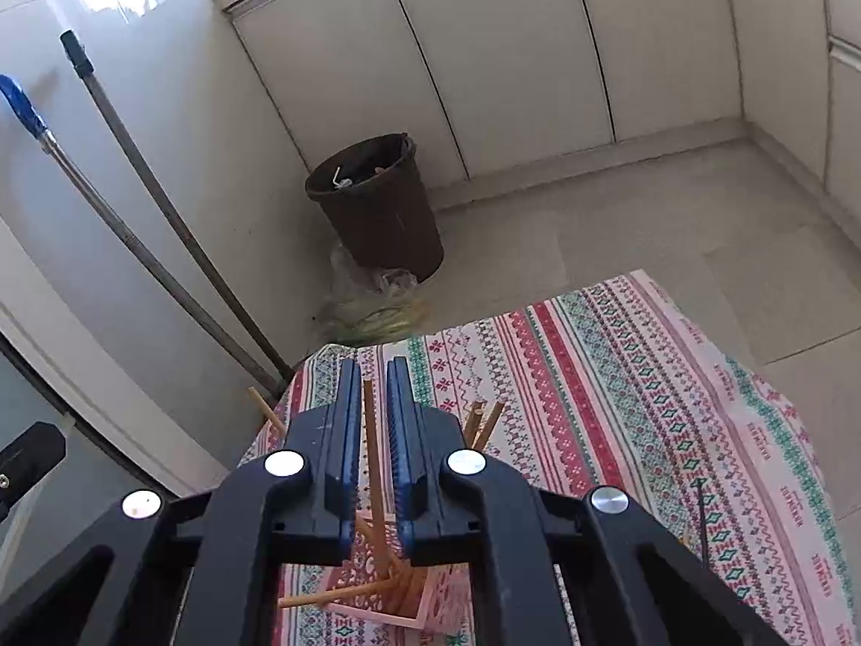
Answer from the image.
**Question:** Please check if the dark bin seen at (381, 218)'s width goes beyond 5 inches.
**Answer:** Yes

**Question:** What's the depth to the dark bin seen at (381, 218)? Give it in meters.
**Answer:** 0.953 meters

